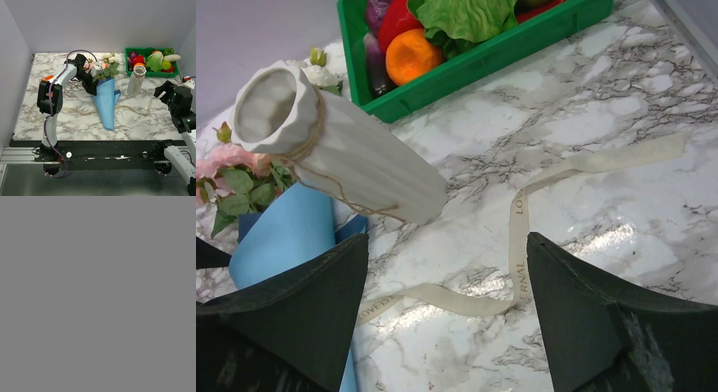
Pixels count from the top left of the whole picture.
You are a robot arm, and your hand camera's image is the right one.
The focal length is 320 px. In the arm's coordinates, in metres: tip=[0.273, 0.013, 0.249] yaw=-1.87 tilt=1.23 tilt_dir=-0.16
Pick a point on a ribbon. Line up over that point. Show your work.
Ribbon: pixel (587, 163)
Going straight down, the gripper lands at: (531, 279)
Gap right in the picture ≈ 0.075 m
Gap up in the picture ≈ 0.126 m
Picture right, in the arm's axes = (cos(yaw), sin(yaw)) = (cos(-1.87), sin(-1.87)) = (-0.295, -0.956)
Picture up, in the arm's axes = (-sin(yaw), cos(yaw)) = (0.956, -0.295)
Move = gap right * picture right + gap up * picture up = 0.075 * (-0.295, -0.956) + 0.126 * (0.956, -0.295) = (0.098, -0.109) m
New position = tip + move = (0.273, 0.013) + (0.098, -0.109) = (0.371, -0.096) m
Distance to move = sqrt(0.098^2 + (-0.109)^2) = 0.147 m
Lined up before moving (within 0.02 m)? 0.147 >= 0.02, so no
